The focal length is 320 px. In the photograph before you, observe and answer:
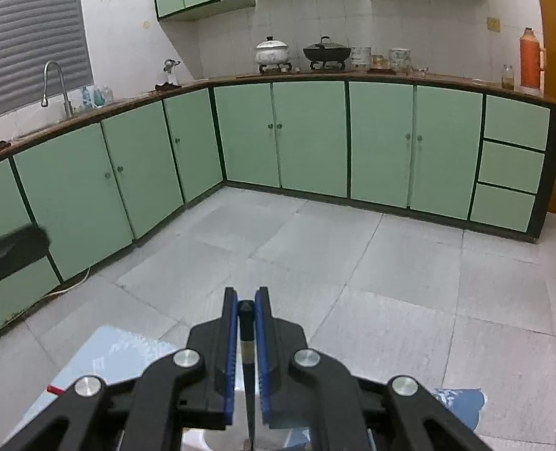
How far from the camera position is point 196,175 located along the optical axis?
2027 millimetres

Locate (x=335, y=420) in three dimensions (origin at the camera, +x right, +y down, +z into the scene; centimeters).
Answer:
(1.5, 4.6, 6.3)

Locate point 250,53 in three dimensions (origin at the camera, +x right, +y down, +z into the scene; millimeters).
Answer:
(-190, -1370, 2244)

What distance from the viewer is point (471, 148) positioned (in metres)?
1.343

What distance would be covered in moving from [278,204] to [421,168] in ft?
2.965

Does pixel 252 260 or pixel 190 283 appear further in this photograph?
pixel 252 260

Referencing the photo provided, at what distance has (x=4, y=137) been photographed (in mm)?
1253

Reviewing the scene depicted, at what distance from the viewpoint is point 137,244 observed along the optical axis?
1.703 metres

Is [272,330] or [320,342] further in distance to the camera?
[320,342]

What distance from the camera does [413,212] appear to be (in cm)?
169.5

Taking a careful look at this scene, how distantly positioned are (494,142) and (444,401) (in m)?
1.413

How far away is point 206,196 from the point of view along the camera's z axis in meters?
2.194

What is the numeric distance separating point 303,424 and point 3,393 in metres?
1.438

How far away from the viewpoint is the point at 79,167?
4.151ft

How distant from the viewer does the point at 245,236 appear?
171.0cm

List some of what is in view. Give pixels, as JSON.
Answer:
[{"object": "dark chopstick", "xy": [247, 378]}]

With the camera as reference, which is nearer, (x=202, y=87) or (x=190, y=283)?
(x=190, y=283)

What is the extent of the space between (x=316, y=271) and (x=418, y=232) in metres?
0.631
